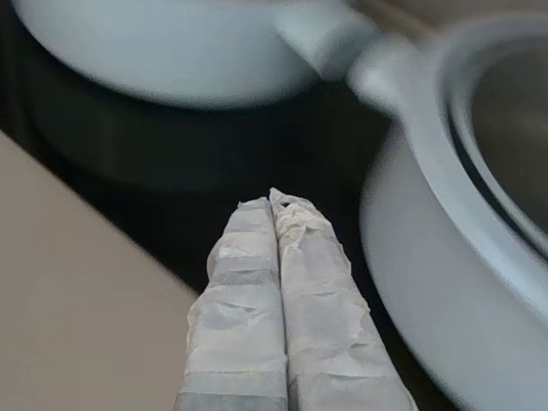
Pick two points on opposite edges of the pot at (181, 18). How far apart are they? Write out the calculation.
Physical size ≈ 29.5 cm
Endpoints: (21, 18), (367, 18)
Apparent size = 367 − 21 = 346 px
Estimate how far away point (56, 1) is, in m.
0.430
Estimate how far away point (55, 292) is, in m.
0.353
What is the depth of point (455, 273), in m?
0.294
